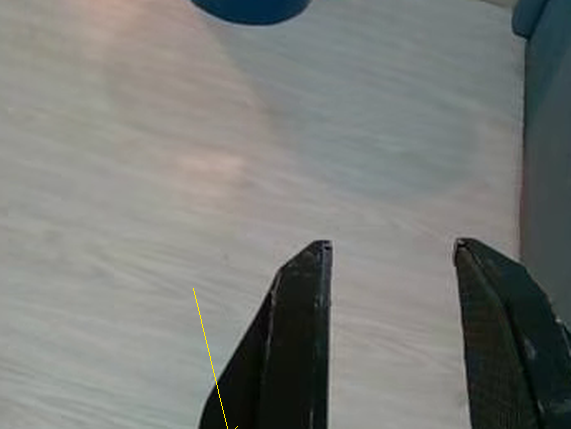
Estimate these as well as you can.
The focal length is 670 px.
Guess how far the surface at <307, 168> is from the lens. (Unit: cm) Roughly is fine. 94
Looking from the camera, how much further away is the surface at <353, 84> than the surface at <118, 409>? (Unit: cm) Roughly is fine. 32
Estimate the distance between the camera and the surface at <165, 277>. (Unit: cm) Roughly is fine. 82
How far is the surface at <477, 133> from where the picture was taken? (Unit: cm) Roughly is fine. 102
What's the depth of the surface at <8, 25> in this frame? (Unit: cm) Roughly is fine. 102
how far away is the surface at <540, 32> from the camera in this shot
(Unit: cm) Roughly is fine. 105
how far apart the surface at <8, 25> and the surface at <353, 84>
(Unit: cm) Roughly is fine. 53
